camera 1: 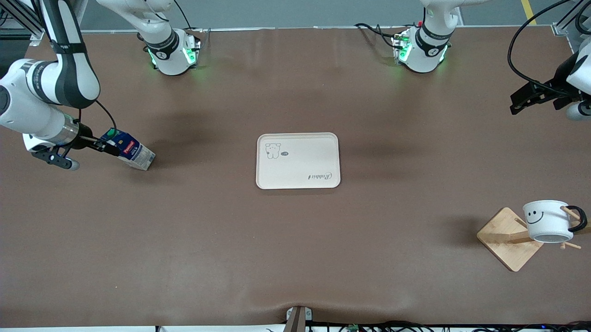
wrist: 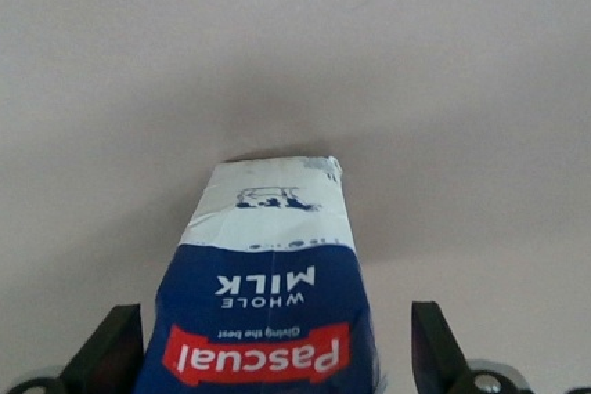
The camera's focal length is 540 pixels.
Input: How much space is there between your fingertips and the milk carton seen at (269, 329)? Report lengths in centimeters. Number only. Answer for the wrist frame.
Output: 1.3
